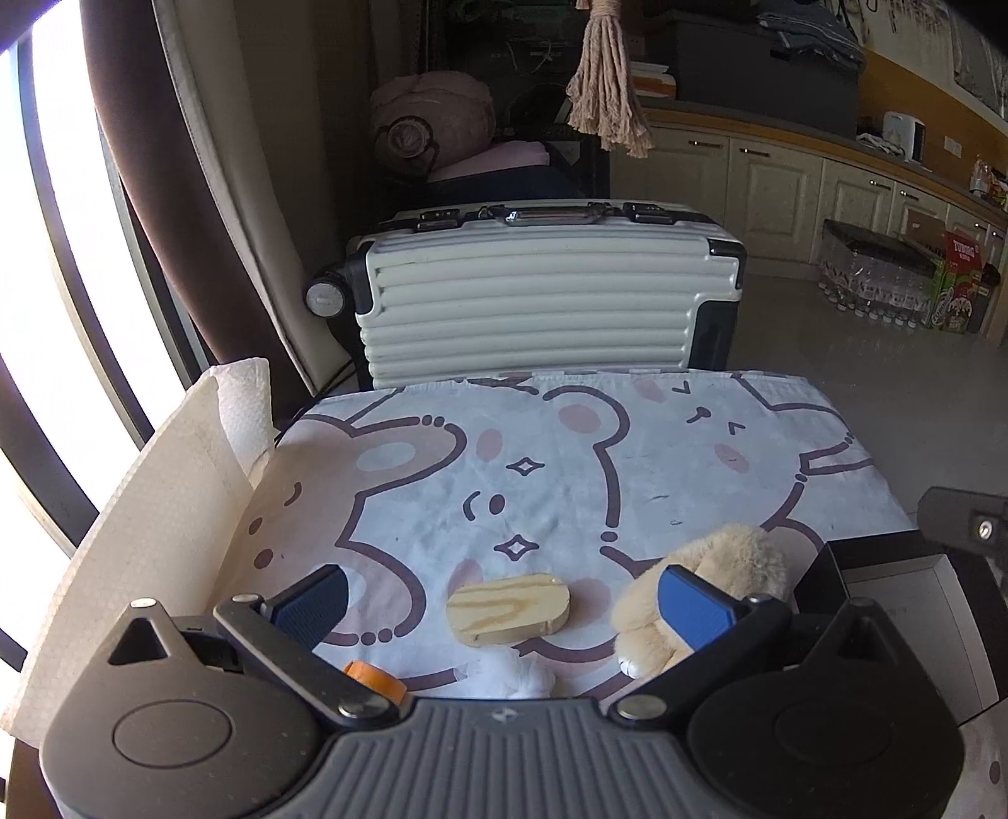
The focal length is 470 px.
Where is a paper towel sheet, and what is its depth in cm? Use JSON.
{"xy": [152, 523], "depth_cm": 31.6}
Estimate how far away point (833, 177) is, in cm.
102.1
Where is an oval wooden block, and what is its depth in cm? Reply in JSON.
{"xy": [511, 608], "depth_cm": 34.0}
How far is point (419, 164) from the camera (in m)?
0.625
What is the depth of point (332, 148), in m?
0.642
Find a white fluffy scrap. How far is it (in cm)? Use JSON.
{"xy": [517, 675], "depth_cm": 29.0}
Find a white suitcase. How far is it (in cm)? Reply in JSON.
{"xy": [536, 297], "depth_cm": 52.6}
